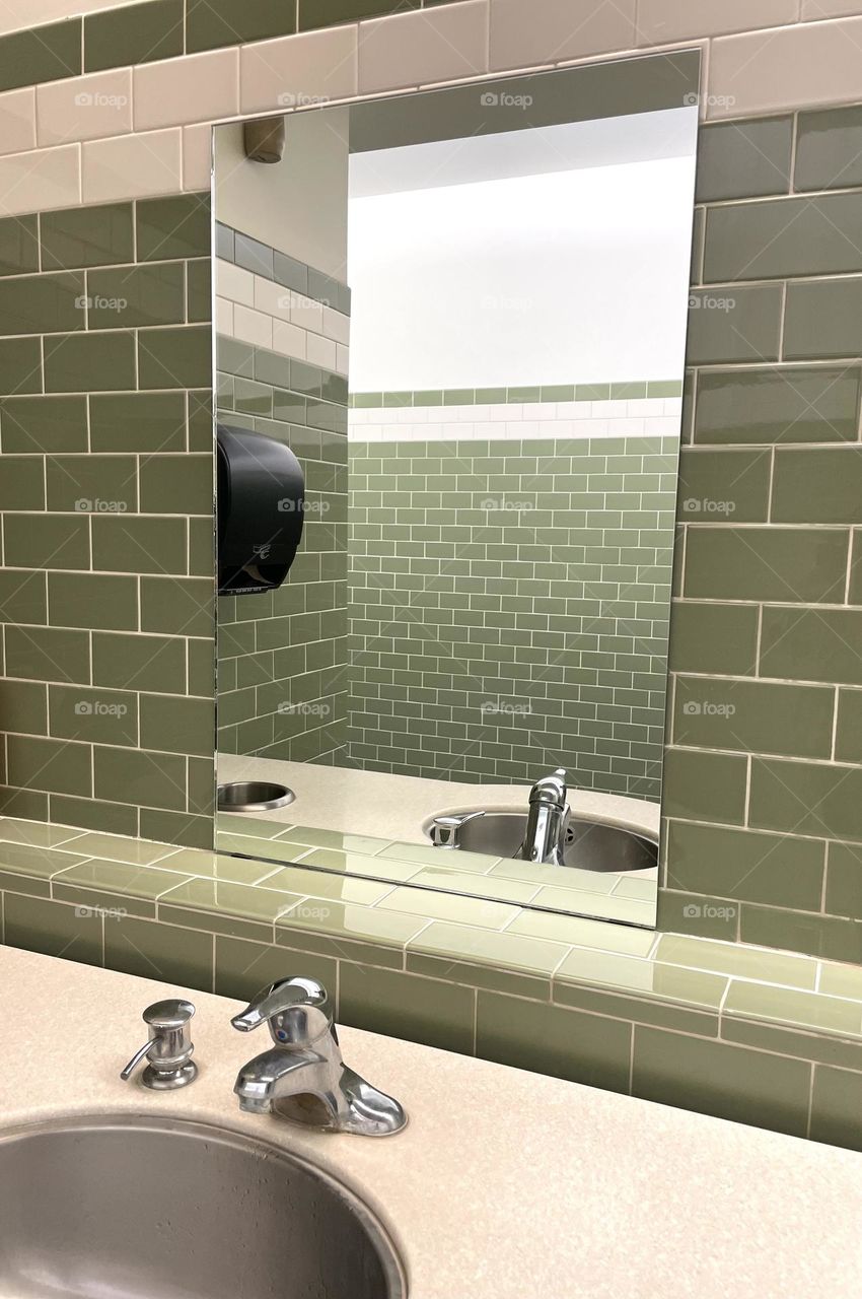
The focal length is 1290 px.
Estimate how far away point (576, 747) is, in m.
1.416
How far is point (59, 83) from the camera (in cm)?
158.7
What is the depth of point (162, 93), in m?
1.532
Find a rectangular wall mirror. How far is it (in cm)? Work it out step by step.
Location: (454, 479)
Edges: (435, 889), (468, 89)
Size in pixels = sqrt((468 - 435)^2 + (889 - 89)^2) = 801 px
Physical size ≈ 90.0 cm
Distance = focal length * physical size / size in pixels = 1290 * 90.0 / 801 = 144.9 cm
